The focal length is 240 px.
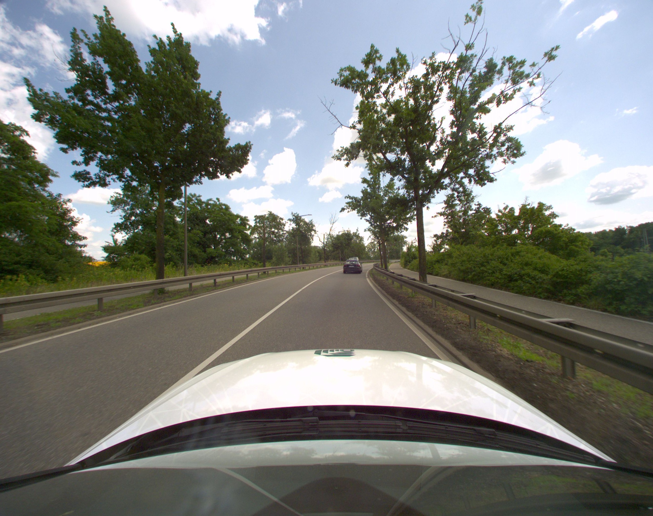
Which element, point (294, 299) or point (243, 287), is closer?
point (294, 299)

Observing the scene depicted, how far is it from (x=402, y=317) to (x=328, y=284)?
8.11 meters

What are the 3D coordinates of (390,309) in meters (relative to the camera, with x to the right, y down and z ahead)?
(1.73, 1.53, 7.14)

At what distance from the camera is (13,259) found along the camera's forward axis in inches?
539

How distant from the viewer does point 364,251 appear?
78.4 metres

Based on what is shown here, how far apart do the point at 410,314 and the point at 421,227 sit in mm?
4547

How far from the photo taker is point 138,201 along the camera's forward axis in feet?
84.3

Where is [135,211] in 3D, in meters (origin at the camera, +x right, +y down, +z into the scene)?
(-19.90, -4.58, 24.89)

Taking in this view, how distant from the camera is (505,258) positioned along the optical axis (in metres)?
10.3

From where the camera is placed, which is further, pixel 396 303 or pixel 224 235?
pixel 224 235

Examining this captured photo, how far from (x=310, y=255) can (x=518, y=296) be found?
42762 millimetres

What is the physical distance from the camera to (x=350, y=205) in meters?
23.1

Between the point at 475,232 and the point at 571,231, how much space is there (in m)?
5.45

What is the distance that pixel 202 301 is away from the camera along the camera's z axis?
8.55 metres

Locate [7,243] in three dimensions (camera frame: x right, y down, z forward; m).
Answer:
(-22.49, -0.91, 16.97)

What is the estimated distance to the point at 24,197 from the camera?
16.2 m

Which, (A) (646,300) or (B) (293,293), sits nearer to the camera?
(A) (646,300)

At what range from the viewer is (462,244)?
745 inches

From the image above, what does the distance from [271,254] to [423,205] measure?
41.8m

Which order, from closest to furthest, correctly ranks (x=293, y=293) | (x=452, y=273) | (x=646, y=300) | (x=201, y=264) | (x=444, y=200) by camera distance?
(x=646, y=300) < (x=293, y=293) < (x=452, y=273) < (x=444, y=200) < (x=201, y=264)

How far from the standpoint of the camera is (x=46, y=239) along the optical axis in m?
18.0

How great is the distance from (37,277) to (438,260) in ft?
82.2

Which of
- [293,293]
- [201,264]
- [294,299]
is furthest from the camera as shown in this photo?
[201,264]
